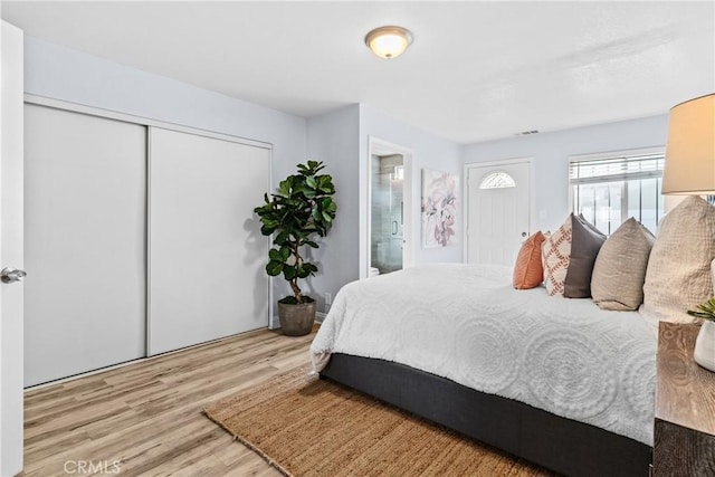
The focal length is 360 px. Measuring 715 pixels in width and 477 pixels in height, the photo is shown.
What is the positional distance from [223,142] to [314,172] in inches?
36.0

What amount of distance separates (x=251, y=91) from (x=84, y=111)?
133 cm

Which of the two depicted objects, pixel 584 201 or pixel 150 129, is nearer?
pixel 150 129

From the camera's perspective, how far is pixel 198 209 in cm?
332

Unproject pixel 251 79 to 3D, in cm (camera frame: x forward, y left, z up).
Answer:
(312, 91, 137)

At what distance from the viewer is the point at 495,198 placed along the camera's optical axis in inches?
212

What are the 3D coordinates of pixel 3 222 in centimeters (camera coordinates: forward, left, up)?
(153, 150, 7)

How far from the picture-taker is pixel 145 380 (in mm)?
2615

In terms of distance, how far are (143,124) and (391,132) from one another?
2.50m

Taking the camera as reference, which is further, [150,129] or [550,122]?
[550,122]

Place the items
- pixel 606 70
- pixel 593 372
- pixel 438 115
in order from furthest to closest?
pixel 438 115 → pixel 606 70 → pixel 593 372

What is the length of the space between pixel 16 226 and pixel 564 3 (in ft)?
9.84

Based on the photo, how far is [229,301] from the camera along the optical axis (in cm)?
359

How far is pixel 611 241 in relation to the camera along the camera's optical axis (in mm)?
1694

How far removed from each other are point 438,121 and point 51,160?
12.2ft

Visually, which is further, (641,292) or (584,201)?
(584,201)

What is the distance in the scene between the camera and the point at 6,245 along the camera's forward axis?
154 cm

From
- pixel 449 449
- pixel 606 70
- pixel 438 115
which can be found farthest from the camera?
pixel 438 115

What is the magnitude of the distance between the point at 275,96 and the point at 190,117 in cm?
81

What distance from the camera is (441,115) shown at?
416 cm

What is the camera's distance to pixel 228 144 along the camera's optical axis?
11.6ft

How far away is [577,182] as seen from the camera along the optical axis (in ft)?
15.7

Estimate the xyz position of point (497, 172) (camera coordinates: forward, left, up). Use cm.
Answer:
(538, -209, 98)
